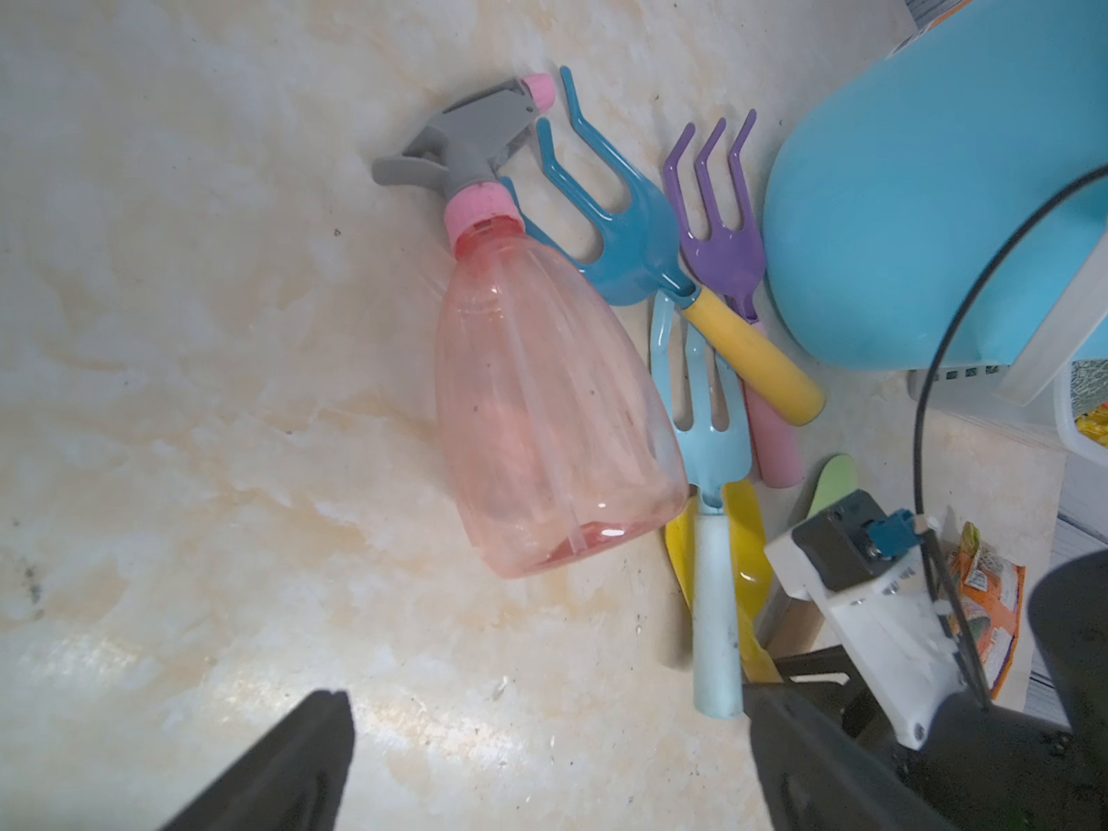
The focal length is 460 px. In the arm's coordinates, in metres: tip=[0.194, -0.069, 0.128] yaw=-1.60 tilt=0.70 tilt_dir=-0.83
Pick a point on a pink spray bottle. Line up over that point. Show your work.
Pink spray bottle: at (566, 465)
Where the gripper would land: (394, 565)
Error right in the picture ~ 0.033 m
Error up in the picture ~ 0.041 m
Picture right, in the arm's axes = (cos(yaw), sin(yaw)) = (cos(-1.60), sin(-1.60)) = (-0.029, -1.000)
Picture up, in the arm's axes = (-sin(yaw), cos(yaw)) = (1.000, -0.029)
Move = error right * picture right + error up * picture up = 0.033 * (-0.029, -1.000) + 0.041 * (1.000, -0.029) = (0.040, -0.034) m
Target = tip + move = (0.194, -0.069) + (0.040, -0.034) = (0.234, -0.103) m
Distance to move = sqrt(0.040**2 + (-0.034)**2) = 0.052 m
Lined up to begin with (within 0.02 m)? 0.052 >= 0.02, so no
